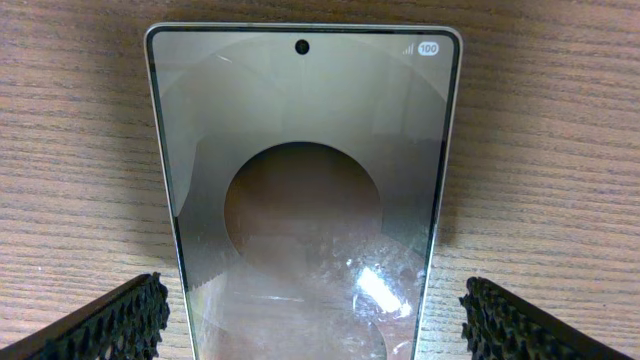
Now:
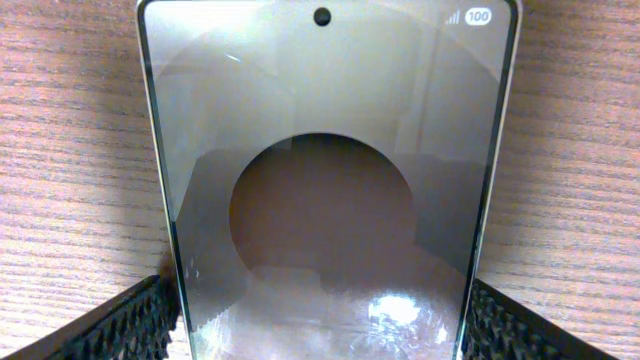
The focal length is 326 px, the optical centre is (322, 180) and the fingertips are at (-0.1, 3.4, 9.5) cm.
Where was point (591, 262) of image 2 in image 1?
[531, 247]
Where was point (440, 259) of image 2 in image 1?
[402, 246]
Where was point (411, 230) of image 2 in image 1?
[379, 223]
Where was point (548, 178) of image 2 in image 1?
[493, 177]
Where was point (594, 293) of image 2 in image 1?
[534, 273]
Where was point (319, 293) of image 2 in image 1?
[302, 276]
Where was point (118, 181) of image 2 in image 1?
[125, 181]
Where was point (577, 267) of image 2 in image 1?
[520, 251]
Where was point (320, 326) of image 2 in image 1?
[303, 304]
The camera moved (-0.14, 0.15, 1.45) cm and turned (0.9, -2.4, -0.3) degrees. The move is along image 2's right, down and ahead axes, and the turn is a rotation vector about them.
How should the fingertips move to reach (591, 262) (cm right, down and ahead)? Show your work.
Match in image 1: (531, 247)
Lens distortion: small
Corrected for the turn = (531, 247) rotated by (-0.9, 2.4, 0.3) degrees = (551, 256)
Parallax in x = 551 − 591 = -40 px
Pixels from centre = 551 − 322 = 229 px
Depth = (focal length × move right − pixels from centre × move ahead) ÷ parallax = (326 × (-0.14) − 229 × 1.45) ÷ (-40) = (-45.64 − 332.05) ÷ (-40) = -377.69 ÷ (-40) = 9.4 cm
Right of the camera = (x − centre x) × depth ÷ focal length = (591 − 322) × 9.4 ÷ 326 = 7.8 cm
Down from the camera = (y − centre y) × depth ÷ focal length = (262 − 180) × 9.4 ÷ 326 = 2.4 cm
Offset = (right, down, depth) − fingertips = (7.8, 2.4, 9.4) − (-0.1, 3.4, 9.5) = (7.9, -1.0, -0.1) cm
Between the fingers? no
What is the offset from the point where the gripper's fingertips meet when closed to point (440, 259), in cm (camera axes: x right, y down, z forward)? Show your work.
Match in image 1: (402, 246)
Lens distortion: small
Corrected for the turn = (402, 246) rotated by (-0.9, 2.4, 0.3) degrees = (417, 253)
Parallax in x = 417 − 440 = -23 px
Pixels from centre = 417 − 322 = 95 px
Depth = (focal length × move right − pixels from centre × move ahead) ÷ parallax = (326 × (-0.14) − 95 × 1.45) ÷ (-23) = (-45.64 − 137.75) ÷ (-23) = -183.39 ÷ (-23) = 8.0 cm
Right of the camera = (x − centre x) × depth ÷ focal length = (440 − 322) × 8.0 ÷ 326 = 2.9 cm
Down from the camera = (y − centre y) × depth ÷ focal length = (259 − 180) × 8.0 ÷ 326 = 1.9 cm
Offset = (right, down, depth) − fingertips = (2.9, 1.9, 8.0) − (-0.1, 3.4, 9.5) = (3.0, -1.5, -1.5) cm
Between the fingers? no
